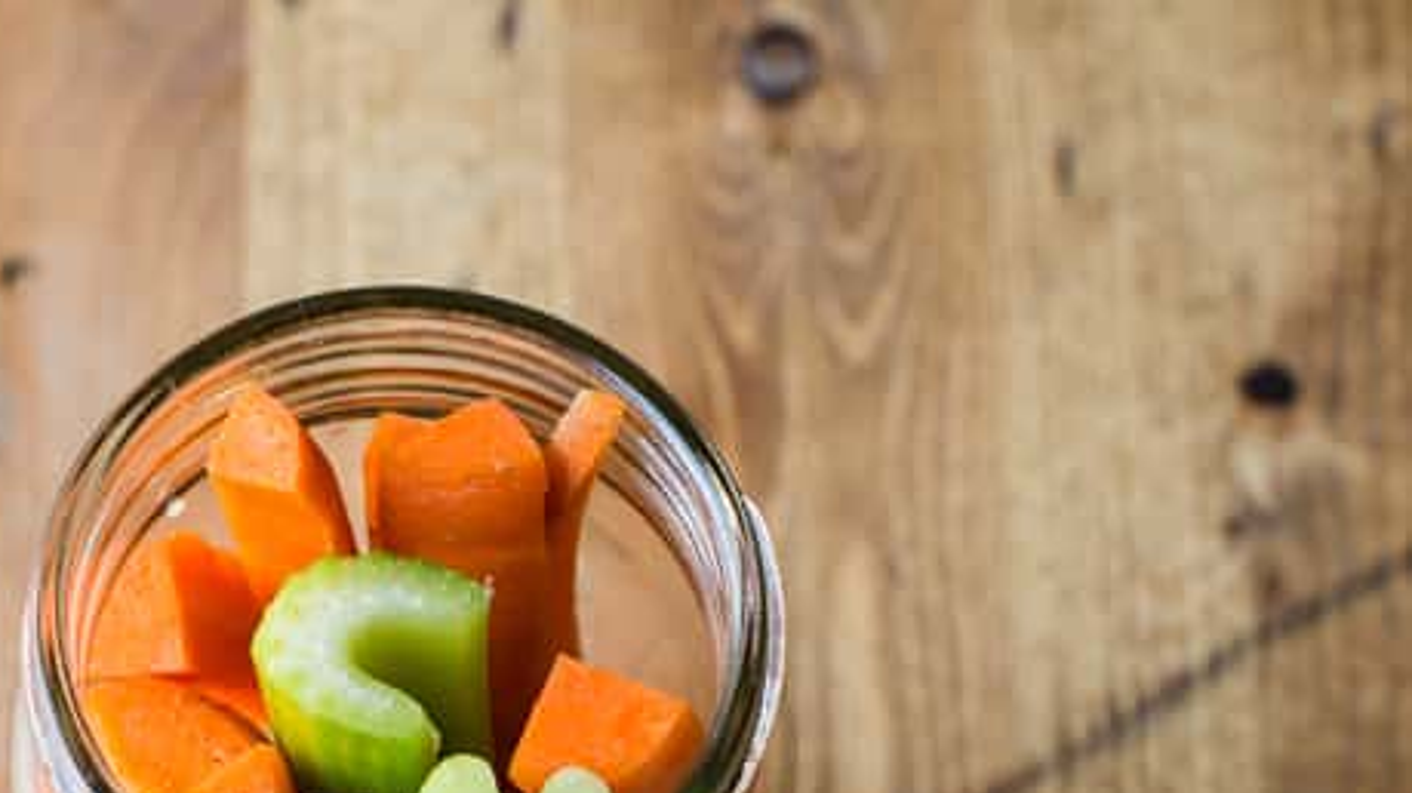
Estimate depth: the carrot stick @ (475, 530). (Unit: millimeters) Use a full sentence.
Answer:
In camera coordinates, the carrot stick @ (475, 530) has a depth of 618 mm.
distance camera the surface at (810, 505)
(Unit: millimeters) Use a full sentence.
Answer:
From the lens, the surface at (810, 505) is about 734 mm away.
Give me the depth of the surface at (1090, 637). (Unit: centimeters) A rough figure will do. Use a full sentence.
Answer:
The depth of the surface at (1090, 637) is 73 cm.
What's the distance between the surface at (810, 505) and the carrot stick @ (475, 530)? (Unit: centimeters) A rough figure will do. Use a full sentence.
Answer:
Measured point to point, the surface at (810, 505) and the carrot stick @ (475, 530) are 13 cm apart.
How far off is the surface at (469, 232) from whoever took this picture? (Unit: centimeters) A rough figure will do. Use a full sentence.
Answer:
In camera coordinates, the surface at (469, 232) has a depth of 75 cm.
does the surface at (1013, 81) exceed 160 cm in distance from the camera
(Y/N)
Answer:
N
